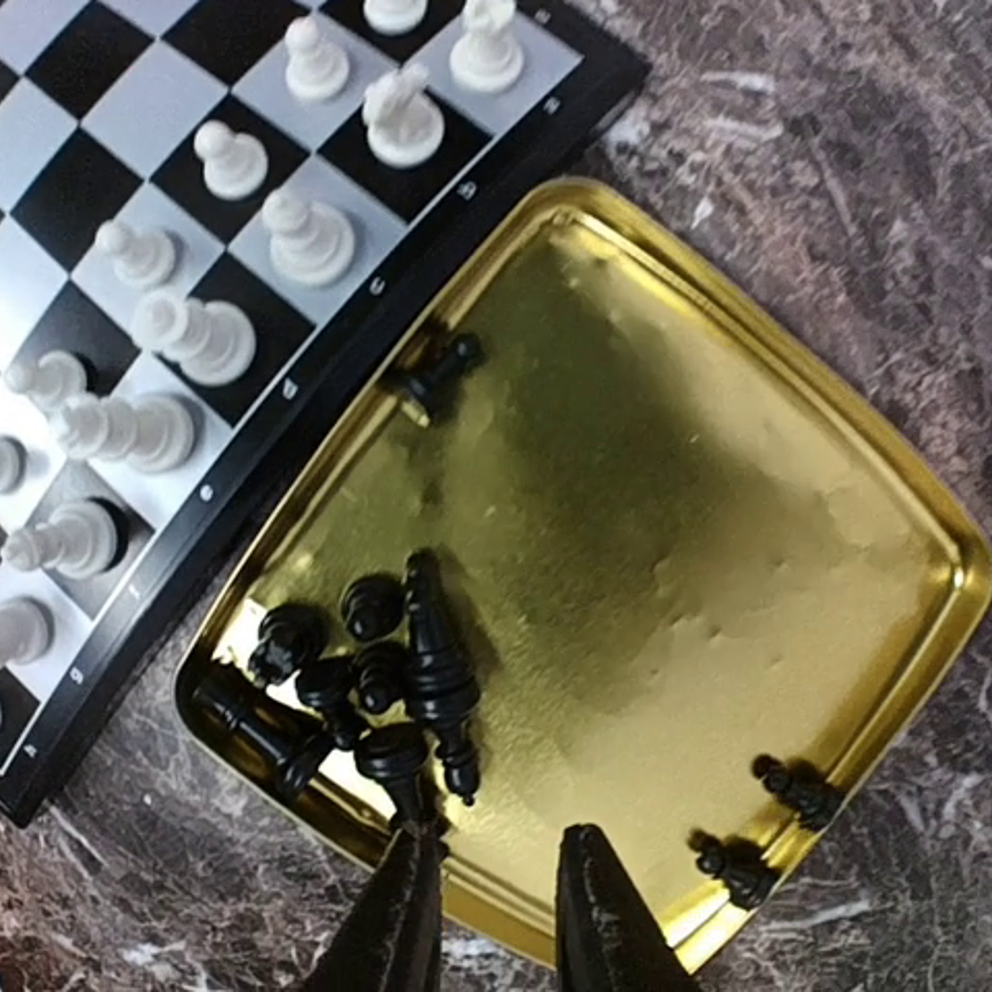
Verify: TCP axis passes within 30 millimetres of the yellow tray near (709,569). no
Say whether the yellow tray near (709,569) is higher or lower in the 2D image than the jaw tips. higher
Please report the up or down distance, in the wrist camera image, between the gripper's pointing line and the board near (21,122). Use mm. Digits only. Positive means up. 118
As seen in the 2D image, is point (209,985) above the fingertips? no
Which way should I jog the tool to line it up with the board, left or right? left
